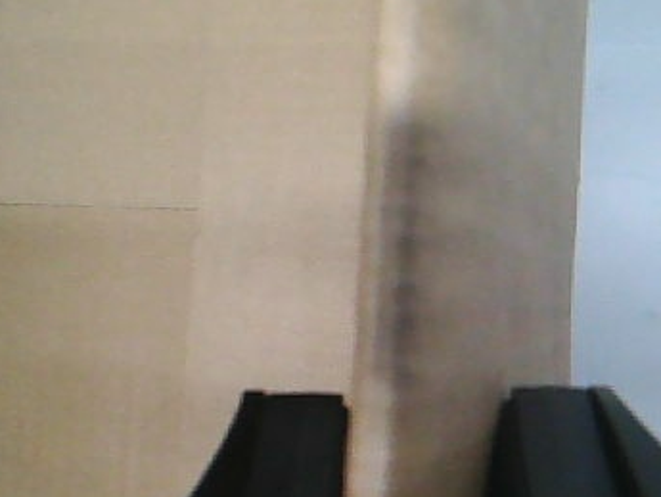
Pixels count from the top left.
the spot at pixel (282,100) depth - 348 mm
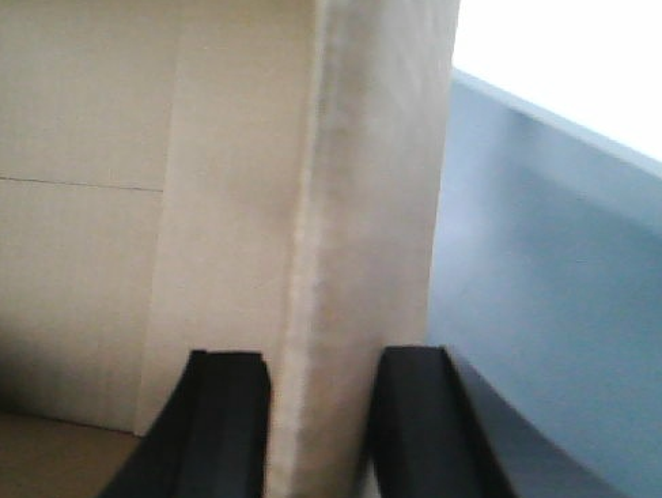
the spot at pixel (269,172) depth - 325 mm
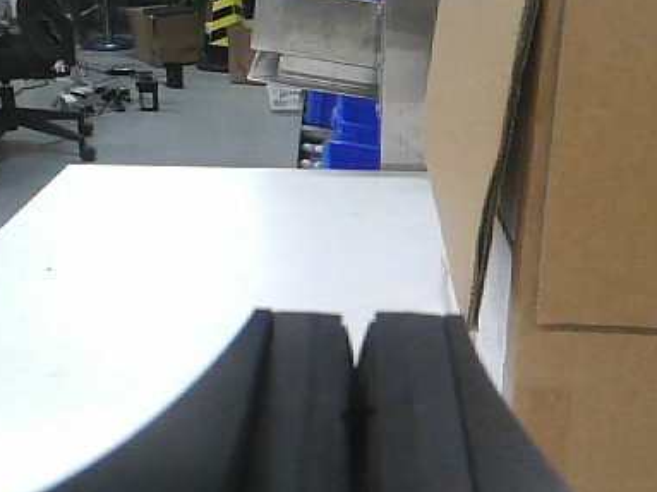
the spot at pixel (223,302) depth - 574 mm
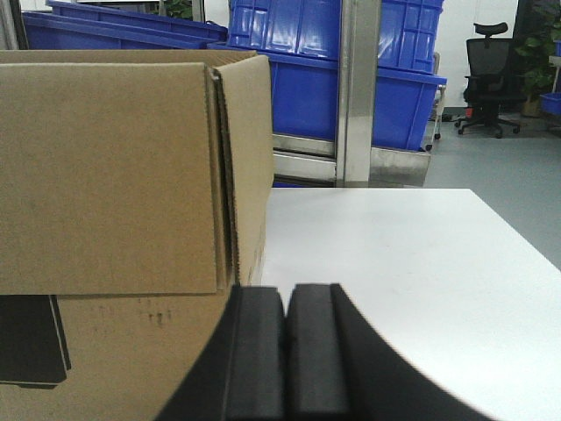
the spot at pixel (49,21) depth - 806 mm
